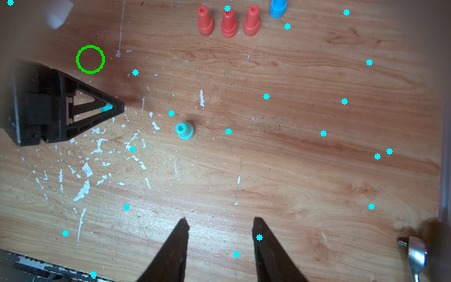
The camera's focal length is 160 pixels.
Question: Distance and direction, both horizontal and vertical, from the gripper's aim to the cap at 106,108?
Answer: Left: 7.0 inches, up: 0.6 inches.

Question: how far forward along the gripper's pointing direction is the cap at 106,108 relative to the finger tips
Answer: Roughly 6.8 inches.

